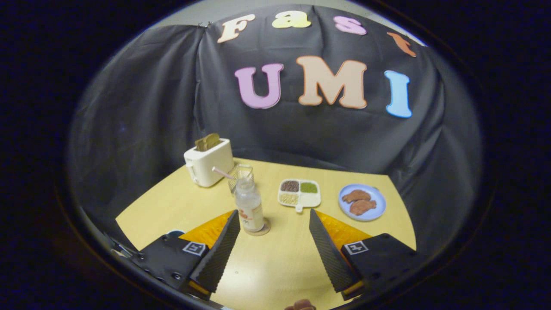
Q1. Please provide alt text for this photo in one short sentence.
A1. A two-jawed gripper faces a table with a toaster, a bottle, a divided dish and a plate of food, in front of a dark curtain with colourful letters.

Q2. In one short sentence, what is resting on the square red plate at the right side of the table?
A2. The plate is round and light blue rather than square and red, and brown pieces that look like food are resting on it.

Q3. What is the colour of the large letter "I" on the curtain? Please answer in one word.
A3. Blue

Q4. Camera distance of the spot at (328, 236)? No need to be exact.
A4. Around 87 mm.

